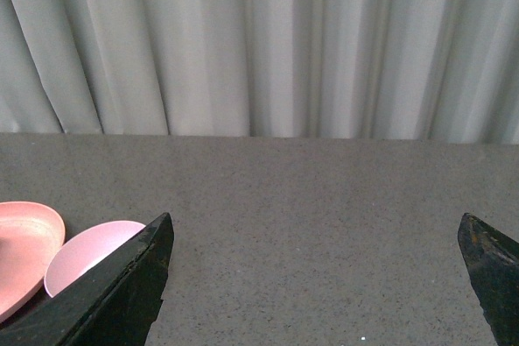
What translation of the gripper, in its own frame, lands the fingertips on the plate at (100, 240)? Round it. Move the gripper 0.24m to the left, 0.26m down and 0.25m forward.
